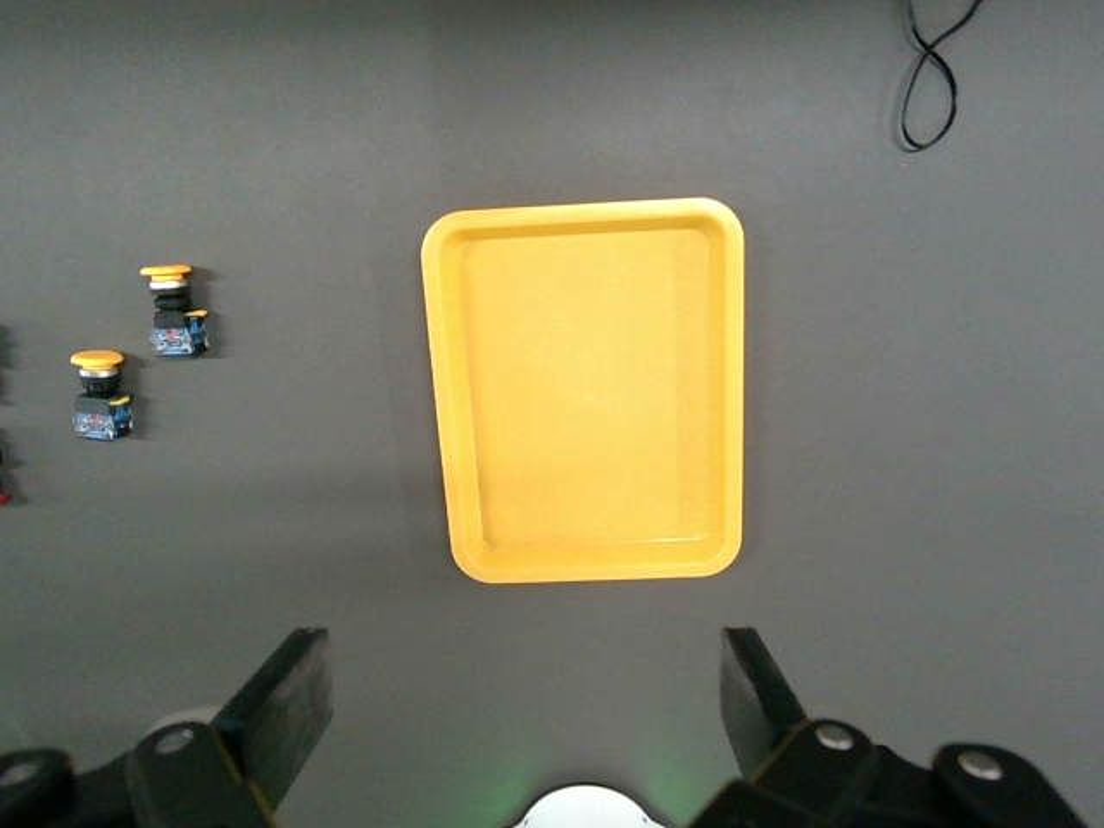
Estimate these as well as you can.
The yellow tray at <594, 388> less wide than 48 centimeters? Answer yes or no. Yes.
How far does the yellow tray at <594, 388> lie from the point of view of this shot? 603 millimeters.
